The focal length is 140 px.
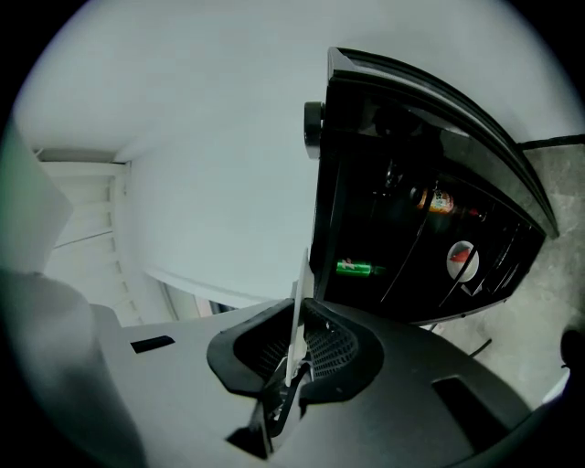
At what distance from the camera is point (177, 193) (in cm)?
64.1

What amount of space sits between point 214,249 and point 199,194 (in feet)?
1.004

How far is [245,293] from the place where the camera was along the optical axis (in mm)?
725

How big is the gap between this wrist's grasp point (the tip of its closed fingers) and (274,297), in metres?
0.683

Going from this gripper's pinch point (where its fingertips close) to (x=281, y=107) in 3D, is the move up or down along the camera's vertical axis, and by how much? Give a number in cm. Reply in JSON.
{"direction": "up", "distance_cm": 57.8}

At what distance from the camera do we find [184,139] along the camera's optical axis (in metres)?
0.547

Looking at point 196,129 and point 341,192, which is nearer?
point 341,192

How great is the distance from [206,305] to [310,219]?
1.338 meters

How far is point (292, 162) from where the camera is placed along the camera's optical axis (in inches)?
21.34

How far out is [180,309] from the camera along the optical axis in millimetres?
1115

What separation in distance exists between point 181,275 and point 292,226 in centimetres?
86.3

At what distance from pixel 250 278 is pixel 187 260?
45.4 centimetres

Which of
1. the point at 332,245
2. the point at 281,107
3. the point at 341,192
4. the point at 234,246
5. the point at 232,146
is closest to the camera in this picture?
the point at 341,192

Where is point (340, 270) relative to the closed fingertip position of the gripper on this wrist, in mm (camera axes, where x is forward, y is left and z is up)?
(269, -126, -51)

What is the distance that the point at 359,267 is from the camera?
0.371 m

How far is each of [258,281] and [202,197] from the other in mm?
532

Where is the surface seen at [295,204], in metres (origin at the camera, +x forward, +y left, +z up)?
(0.586, 0.012, 0.127)

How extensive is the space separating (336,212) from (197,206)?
0.759 m

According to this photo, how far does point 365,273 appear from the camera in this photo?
371 millimetres

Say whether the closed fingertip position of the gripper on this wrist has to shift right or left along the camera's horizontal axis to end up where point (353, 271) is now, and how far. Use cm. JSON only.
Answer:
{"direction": "right", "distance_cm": 16.3}

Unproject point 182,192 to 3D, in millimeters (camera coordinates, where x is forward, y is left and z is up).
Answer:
(635, 666, 236)

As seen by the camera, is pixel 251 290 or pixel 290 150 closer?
pixel 290 150

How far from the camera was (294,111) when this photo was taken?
1.500ft

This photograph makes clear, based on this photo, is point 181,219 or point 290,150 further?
point 181,219

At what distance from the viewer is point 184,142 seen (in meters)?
0.554

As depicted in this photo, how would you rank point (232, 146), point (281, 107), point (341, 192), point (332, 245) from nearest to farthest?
point (341, 192), point (332, 245), point (281, 107), point (232, 146)

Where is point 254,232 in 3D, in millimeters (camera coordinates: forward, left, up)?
(636, 209, 5)
